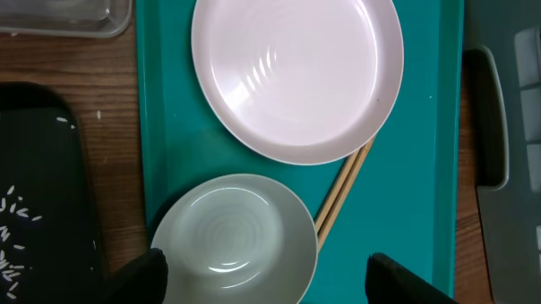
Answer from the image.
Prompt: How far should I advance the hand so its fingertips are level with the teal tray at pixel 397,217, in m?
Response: 0.17

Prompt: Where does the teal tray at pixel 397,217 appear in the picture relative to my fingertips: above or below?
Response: Above

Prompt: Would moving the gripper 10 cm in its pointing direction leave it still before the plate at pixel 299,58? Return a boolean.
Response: True

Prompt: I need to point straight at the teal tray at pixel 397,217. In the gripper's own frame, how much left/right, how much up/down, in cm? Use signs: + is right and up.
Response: 13, -11

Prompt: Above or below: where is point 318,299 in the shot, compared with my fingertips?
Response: Below

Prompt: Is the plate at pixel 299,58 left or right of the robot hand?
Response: right

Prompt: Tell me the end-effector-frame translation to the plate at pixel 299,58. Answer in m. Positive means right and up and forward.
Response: 0.03, 0.04, 0.19

